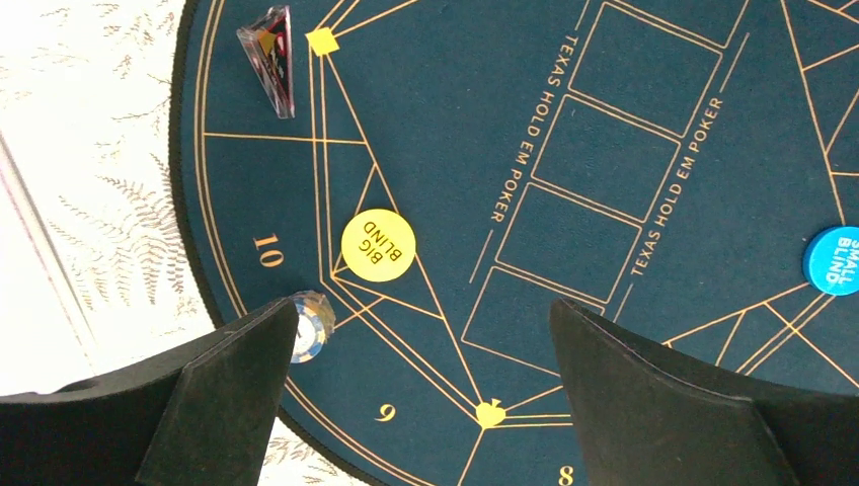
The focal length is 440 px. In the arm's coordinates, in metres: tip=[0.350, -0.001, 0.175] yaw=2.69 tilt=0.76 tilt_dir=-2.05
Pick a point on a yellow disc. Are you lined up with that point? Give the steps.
Yellow disc: at (378, 244)
Where the gripper would land if lowered straight down: (423, 248)
Error right in the picture ≈ -0.031 m
Error up in the picture ≈ 0.004 m
Picture right, in the arm's axes = (cos(yaw), sin(yaw)) = (cos(2.69), sin(2.69)) = (-0.900, 0.436)
Picture up, in the arm's axes = (-sin(yaw), cos(yaw)) = (-0.436, -0.900)
Move = error right × picture right + error up × picture up = -0.031 × (-0.900, 0.436) + 0.004 × (-0.436, -0.900) = (0.026, -0.017) m
Goal = tip + move = (0.350, -0.001) + (0.026, -0.017) = (0.376, -0.018) m
Distance to move = √(0.026² + (-0.017)²) = 0.031 m
Lined up (within 0.02 m)? 0.031 ≥ 0.02, so no
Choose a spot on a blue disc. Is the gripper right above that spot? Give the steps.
Blue disc: at (832, 258)
Where the gripper would land if lowered straight down: (423, 248)
Error right in the picture ≈ 0.290 m
Error up in the picture ≈ -0.007 m
Picture right, in the arm's axes = (cos(yaw), sin(yaw)) = (cos(2.69), sin(2.69)) = (-0.900, 0.436)
Picture up, in the arm's axes = (-sin(yaw), cos(yaw)) = (-0.436, -0.900)
Move = error right × picture right + error up × picture up = 0.290 × (-0.900, 0.436) + (-0.007) × (-0.436, -0.900) = (-0.258, 0.133) m
Goal = tip + move = (0.350, -0.001) + (-0.258, 0.133) = (0.092, 0.132) m
Distance to move = √((-0.258)² + 0.133²) = 0.290 m
Lined up (within 0.02 m)? 0.290 ≥ 0.02, so no
